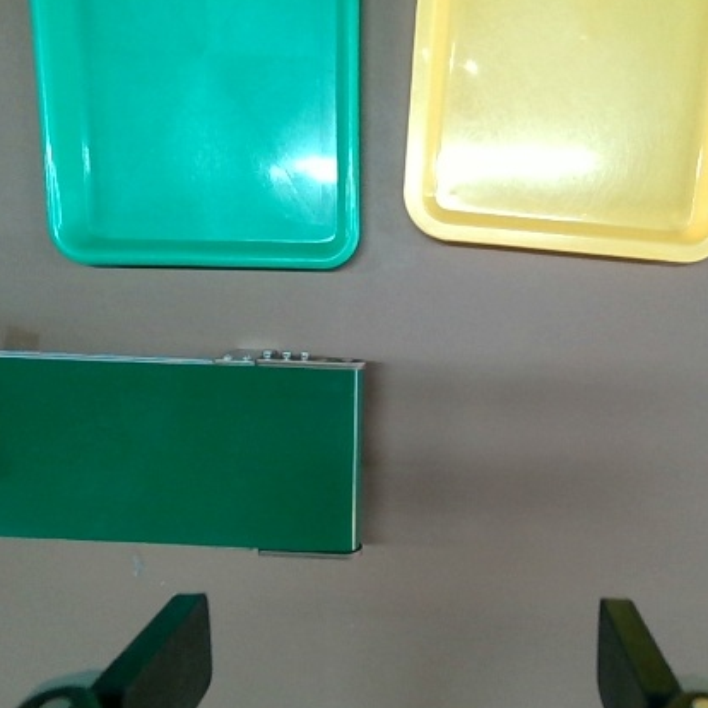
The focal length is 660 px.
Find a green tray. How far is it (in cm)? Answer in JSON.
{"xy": [197, 79], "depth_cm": 53.4}
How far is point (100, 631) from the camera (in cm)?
61.9
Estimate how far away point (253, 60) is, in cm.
53.1
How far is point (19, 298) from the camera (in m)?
0.57
